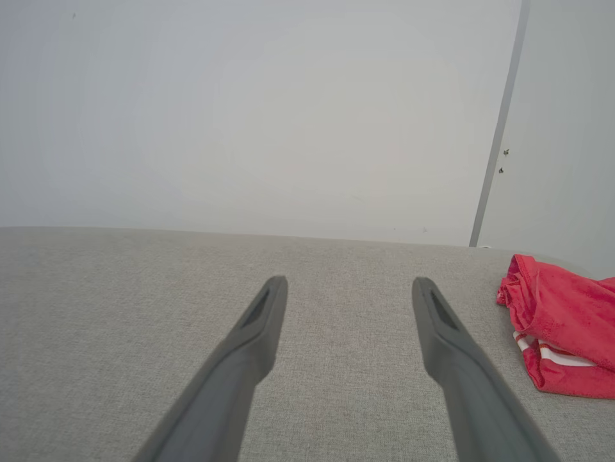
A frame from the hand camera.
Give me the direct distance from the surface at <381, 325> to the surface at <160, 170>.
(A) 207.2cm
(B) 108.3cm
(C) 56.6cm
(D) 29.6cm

C

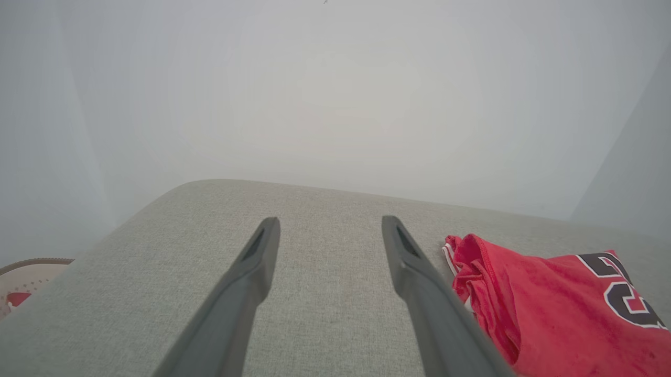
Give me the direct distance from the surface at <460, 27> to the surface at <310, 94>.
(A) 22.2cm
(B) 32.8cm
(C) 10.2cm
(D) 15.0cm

B

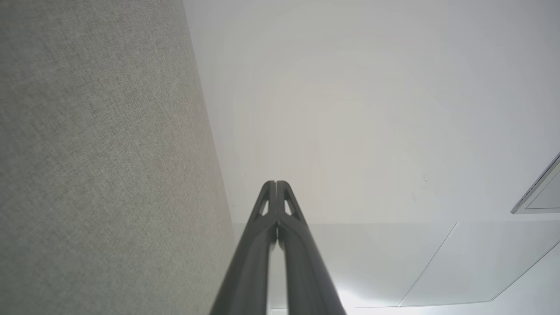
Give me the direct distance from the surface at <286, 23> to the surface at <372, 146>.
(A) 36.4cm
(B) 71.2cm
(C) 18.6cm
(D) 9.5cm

A

